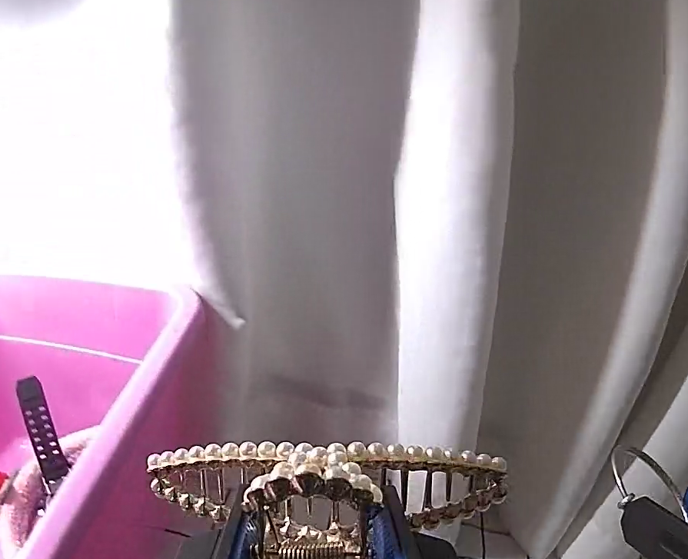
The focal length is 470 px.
Operator: Which is the more distant of point (x=362, y=437) and the pink bin located at (x=133, y=420)? Reply in plain English.
Robot: Of the pair point (x=362, y=437) and the pink bin located at (x=133, y=420), the one farther out is point (x=362, y=437).
Operator: Which is the more distant of point (x=437, y=119) and the hair clip located at (x=329, y=480)? Reply in plain English.
Robot: Of the pair point (x=437, y=119) and the hair clip located at (x=329, y=480), the one farther out is point (x=437, y=119).
Operator: Which is the more distant of point (x=633, y=331) and point (x=275, y=152)? Reply in plain English.
Robot: Of the pair point (x=633, y=331) and point (x=275, y=152), the one farther out is point (x=275, y=152).
Operator: Which is the more distant of point (x=345, y=515) and point (x=591, y=516)? Reply in plain English.
Robot: Of the pair point (x=345, y=515) and point (x=591, y=516), the one farther out is point (x=591, y=516).
Operator: Camera-to-point (x=274, y=384) range? No need to be exact. Reply in plain English.
Robot: Relative to the camera, point (x=274, y=384) sits at a depth of 40 centimetres.
